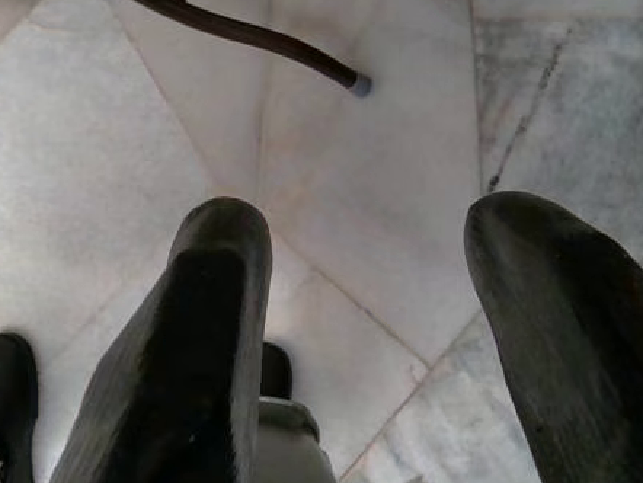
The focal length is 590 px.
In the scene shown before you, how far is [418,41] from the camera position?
0.688 m

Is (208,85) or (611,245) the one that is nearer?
(611,245)

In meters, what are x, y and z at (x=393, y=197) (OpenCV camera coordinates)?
(0.081, -0.050, 0.668)

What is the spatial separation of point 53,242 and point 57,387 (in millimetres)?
158

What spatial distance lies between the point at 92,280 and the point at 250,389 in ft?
2.041

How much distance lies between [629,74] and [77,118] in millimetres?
646

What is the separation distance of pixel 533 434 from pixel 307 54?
563 mm

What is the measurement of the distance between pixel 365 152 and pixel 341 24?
6.23 inches

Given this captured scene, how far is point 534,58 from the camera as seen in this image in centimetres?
69.4

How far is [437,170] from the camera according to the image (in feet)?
2.210

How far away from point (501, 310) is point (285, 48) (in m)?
0.539

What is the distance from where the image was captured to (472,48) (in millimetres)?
691

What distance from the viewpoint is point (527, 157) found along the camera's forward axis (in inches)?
26.86

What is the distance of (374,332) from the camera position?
2.146 ft

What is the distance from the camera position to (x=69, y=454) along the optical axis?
0.065m

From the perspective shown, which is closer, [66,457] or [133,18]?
[66,457]

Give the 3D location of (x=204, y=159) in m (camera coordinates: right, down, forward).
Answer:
(-0.133, -0.094, 0.660)

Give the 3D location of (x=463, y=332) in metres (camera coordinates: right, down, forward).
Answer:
(0.153, 0.098, 0.658)

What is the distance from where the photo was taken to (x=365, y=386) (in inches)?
25.58

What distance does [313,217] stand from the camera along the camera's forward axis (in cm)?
66.1
